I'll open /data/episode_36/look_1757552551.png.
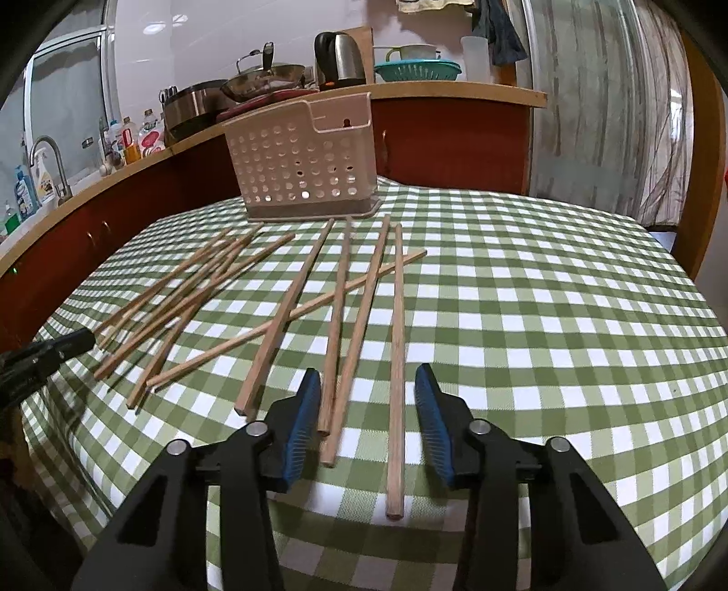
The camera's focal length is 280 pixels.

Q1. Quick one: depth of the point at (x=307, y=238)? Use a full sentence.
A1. Looking through the camera, the point at (x=307, y=238) is about 27.9 cm away.

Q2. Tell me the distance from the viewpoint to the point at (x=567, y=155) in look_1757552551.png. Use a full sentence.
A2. Looking through the camera, the point at (x=567, y=155) in look_1757552551.png is about 99.2 cm away.

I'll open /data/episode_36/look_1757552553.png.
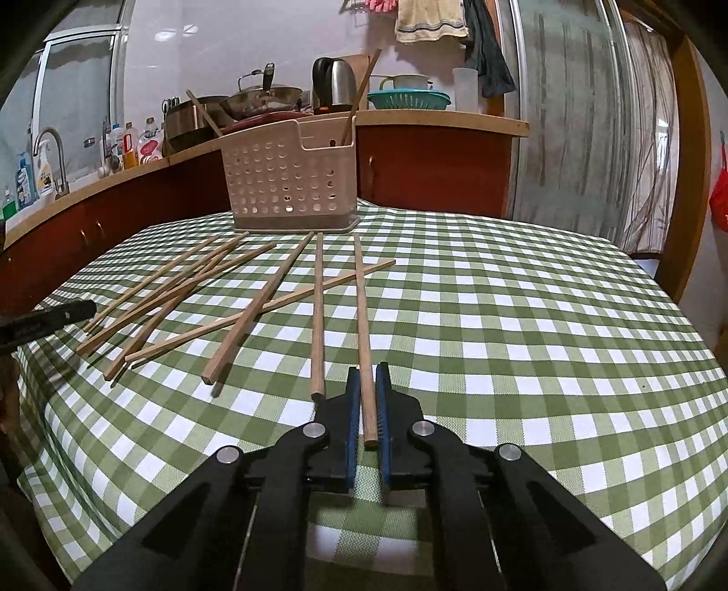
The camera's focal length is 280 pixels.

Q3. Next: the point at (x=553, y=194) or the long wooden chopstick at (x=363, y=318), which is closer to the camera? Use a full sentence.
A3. Of the point at (x=553, y=194) and the long wooden chopstick at (x=363, y=318), the shallower in depth is the long wooden chopstick at (x=363, y=318).

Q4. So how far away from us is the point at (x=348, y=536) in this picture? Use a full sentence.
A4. The point at (x=348, y=536) has a depth from the camera of 7.3 cm.

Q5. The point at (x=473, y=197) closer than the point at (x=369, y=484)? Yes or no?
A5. No.

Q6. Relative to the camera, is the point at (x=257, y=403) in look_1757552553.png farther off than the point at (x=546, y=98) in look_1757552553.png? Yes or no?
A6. No.

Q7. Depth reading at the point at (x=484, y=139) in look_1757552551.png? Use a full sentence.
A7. The point at (x=484, y=139) in look_1757552551.png lies at roughly 49.5 cm from the camera.

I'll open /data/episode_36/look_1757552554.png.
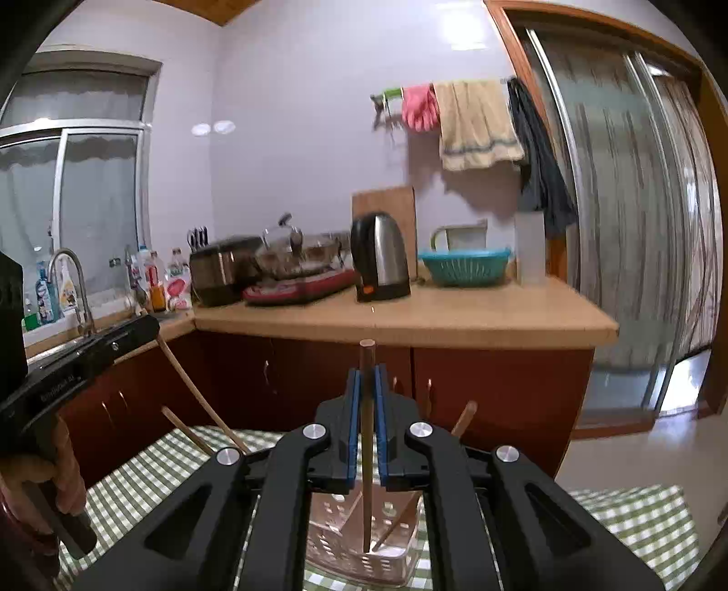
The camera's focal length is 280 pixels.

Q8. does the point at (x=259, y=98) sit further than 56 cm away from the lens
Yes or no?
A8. Yes.

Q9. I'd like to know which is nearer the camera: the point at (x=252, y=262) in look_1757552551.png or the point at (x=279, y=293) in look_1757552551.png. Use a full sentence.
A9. Between the point at (x=252, y=262) in look_1757552551.png and the point at (x=279, y=293) in look_1757552551.png, the one closer to the camera is the point at (x=279, y=293) in look_1757552551.png.

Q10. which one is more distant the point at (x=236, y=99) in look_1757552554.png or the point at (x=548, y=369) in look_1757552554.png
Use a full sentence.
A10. Comparing how far the point at (x=236, y=99) in look_1757552554.png and the point at (x=548, y=369) in look_1757552554.png are from the camera, the farther is the point at (x=236, y=99) in look_1757552554.png.

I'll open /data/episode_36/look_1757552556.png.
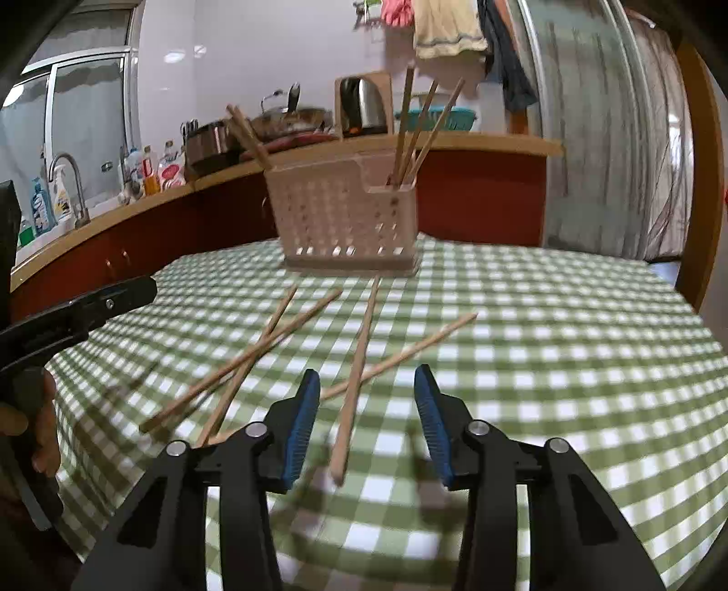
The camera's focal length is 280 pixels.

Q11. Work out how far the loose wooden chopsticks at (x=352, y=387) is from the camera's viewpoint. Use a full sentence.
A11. Relative to the camera, the loose wooden chopsticks at (x=352, y=387) sits at a depth of 17.8 cm.

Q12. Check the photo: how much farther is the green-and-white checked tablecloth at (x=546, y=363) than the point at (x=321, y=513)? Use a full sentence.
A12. Behind the point at (x=321, y=513), at a greater camera distance, sits the green-and-white checked tablecloth at (x=546, y=363), by 6.6 cm.

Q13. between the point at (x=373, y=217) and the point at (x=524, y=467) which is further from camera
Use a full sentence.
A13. For the point at (x=373, y=217) versus the point at (x=524, y=467), the deeper object is the point at (x=373, y=217).

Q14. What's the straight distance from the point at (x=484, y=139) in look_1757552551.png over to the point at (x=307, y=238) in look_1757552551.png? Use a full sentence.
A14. The straight-line distance between the point at (x=484, y=139) in look_1757552551.png and the point at (x=307, y=238) in look_1757552551.png is 49.2 cm.

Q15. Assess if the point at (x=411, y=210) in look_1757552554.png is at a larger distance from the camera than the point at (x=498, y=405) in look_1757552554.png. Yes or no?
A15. Yes.

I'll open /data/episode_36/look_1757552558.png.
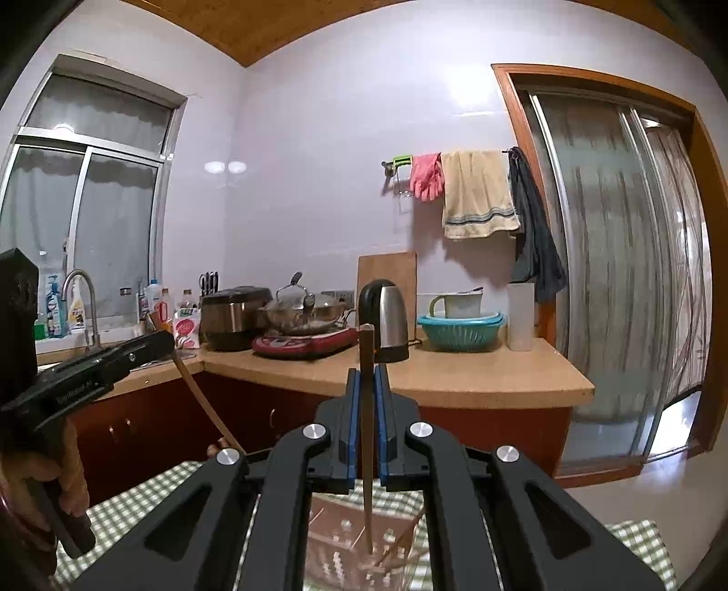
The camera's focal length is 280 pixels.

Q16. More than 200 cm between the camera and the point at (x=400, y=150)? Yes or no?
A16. No.

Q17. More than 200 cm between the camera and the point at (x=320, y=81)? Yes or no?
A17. No.

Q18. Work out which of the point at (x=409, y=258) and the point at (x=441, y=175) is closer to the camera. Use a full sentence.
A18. Between the point at (x=409, y=258) and the point at (x=441, y=175), the one more in the foreground is the point at (x=441, y=175).

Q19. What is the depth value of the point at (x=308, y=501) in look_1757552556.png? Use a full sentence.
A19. Looking through the camera, the point at (x=308, y=501) in look_1757552556.png is about 11.6 cm away.

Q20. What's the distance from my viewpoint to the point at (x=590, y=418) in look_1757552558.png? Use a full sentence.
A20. The range from the camera to the point at (x=590, y=418) in look_1757552558.png is 104.3 cm.

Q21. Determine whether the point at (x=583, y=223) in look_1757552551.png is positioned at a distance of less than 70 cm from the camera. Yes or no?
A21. Yes.

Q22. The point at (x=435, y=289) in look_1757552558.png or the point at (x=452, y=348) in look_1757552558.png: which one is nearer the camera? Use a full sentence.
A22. Depth-wise, of the point at (x=435, y=289) in look_1757552558.png and the point at (x=452, y=348) in look_1757552558.png, the nearer is the point at (x=452, y=348) in look_1757552558.png.

